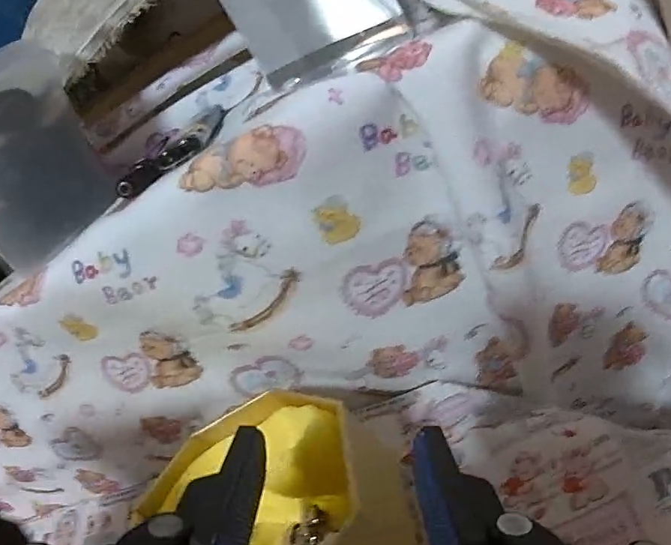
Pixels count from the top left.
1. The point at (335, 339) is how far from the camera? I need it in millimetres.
Approximately 198 millimetres.
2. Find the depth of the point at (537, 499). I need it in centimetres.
Approximately 14.6 centimetres.
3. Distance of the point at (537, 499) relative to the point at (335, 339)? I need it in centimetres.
Approximately 10.8 centimetres.
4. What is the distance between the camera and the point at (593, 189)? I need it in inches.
Approximately 6.9 inches.
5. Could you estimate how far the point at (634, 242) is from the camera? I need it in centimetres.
Approximately 18.8 centimetres.
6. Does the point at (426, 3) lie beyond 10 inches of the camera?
No.
